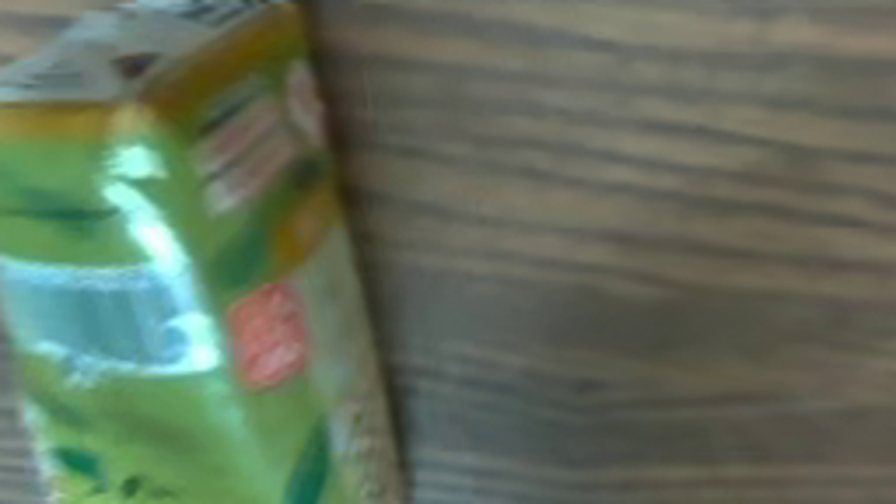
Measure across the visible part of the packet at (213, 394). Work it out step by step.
Physical size ≈ 5.9 cm
Opposite edges: (31, 438), (372, 356)
Apparent size = √((372 - 31)² + (438 - 356)²) = 351 px
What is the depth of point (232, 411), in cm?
16.9
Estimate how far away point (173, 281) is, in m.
0.162
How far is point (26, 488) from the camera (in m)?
0.232
